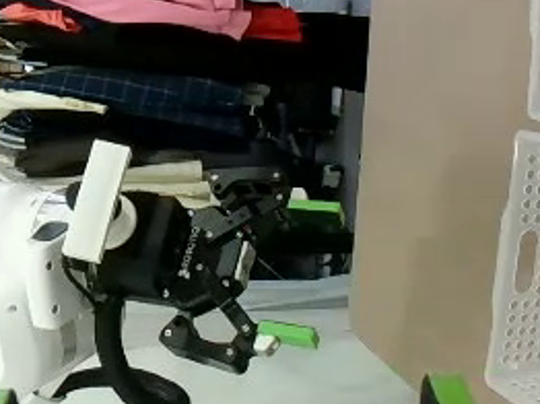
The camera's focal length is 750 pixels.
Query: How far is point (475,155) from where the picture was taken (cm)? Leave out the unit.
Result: 75.0
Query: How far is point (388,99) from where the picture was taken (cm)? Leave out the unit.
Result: 93.2
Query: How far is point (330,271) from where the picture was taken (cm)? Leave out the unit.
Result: 285.6
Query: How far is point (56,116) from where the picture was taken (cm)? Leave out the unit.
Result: 185.8
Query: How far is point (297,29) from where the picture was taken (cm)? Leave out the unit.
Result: 194.5
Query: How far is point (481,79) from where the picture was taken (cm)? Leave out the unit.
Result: 73.4
